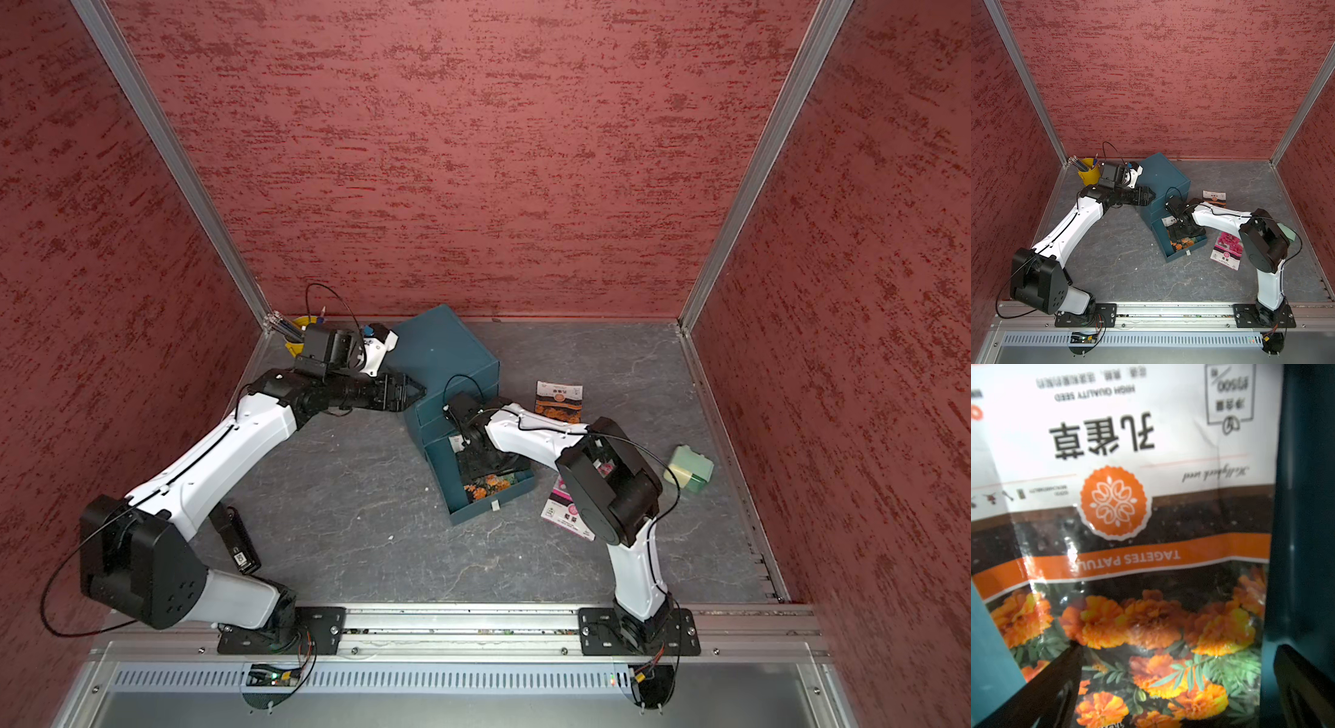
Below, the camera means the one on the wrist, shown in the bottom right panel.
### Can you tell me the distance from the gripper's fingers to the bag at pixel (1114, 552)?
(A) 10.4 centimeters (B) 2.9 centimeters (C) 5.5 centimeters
C

